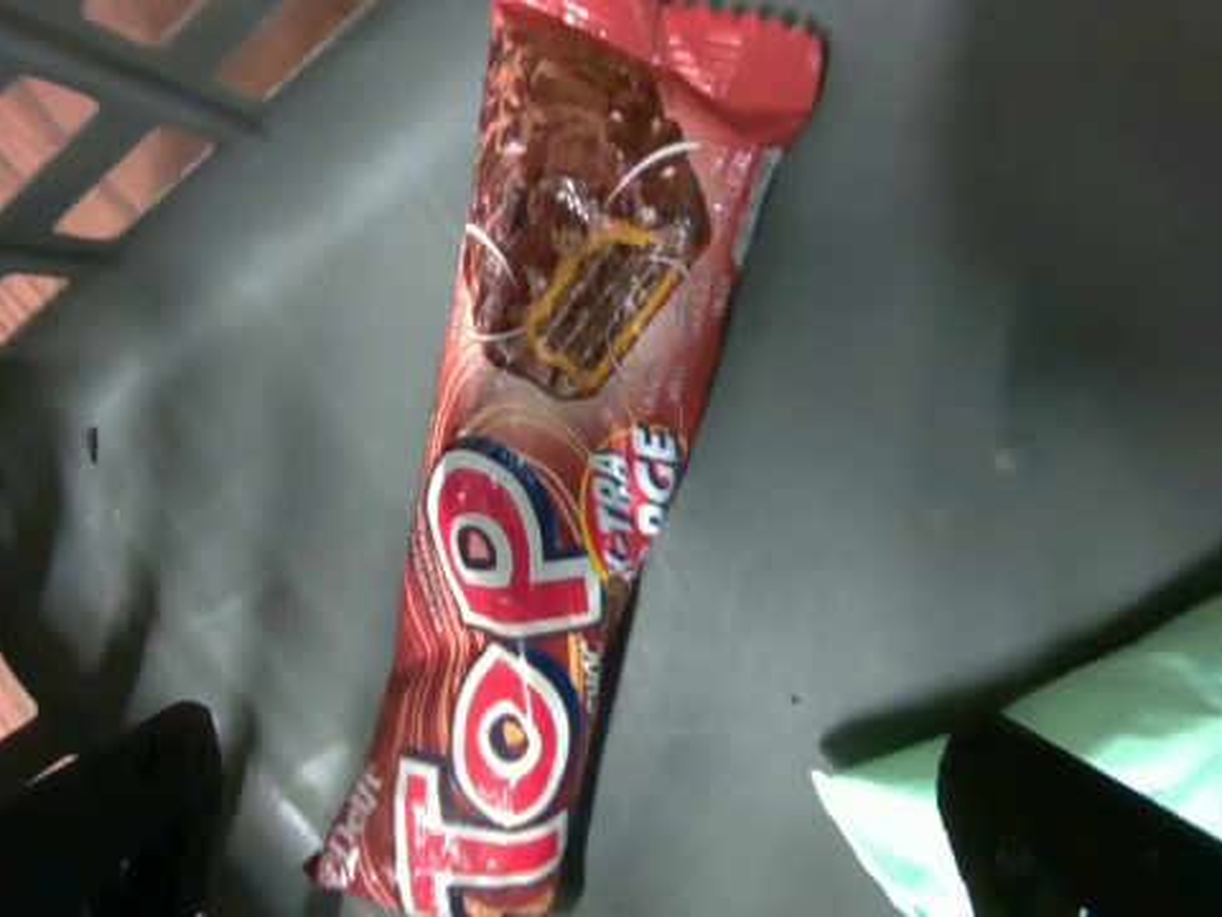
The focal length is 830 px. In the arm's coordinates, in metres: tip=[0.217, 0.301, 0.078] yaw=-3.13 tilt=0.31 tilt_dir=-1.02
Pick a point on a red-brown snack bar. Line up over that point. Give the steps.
Red-brown snack bar: at (650, 92)
Where the gripper would land: (610, 619)
Offset right in the image ~ 0.004 m
Offset up in the image ~ 0.082 m
Image right, in the arm's axes = (cos(yaw), sin(yaw)) = (cos(-3.13), sin(-3.13)) = (-1.000, -0.012)
Image up, in the arm's axes = (-sin(yaw), cos(yaw)) = (0.012, -1.000)
Move = offset right * image right + offset up * image up = 0.004 * (-1.000, -0.012) + 0.082 * (0.012, -1.000) = (-0.003, -0.082) m
Goal = tip + move = (0.217, 0.301) + (-0.003, -0.082) = (0.214, 0.219) m
Distance to move = sqrt((-0.003)**2 + (-0.082)**2) = 0.082 m
Lined up already (within 0.02 m)? 0.082 >= 0.02, so no
